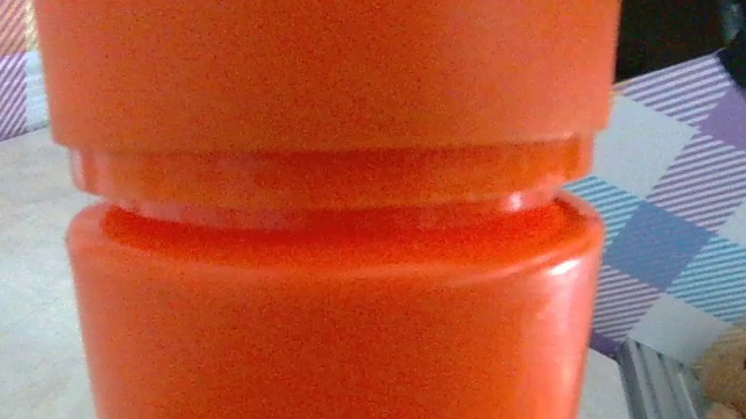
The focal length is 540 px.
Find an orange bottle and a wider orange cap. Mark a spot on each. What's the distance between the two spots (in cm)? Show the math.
Orange bottle: pixel (335, 260), depth ≈ 4.4 cm
Wider orange cap: pixel (181, 52), depth ≈ 4.1 cm
Difference across the image ≈ 2.0 cm
Depth difference = 4.4 - 4.1 = 0.3 cm
Distance = √(difference across the image² + depth difference²) = √(2.0² + 0.3²) = 2.0 cm
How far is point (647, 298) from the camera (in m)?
0.661
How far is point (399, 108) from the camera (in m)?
0.041
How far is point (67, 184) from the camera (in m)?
0.528
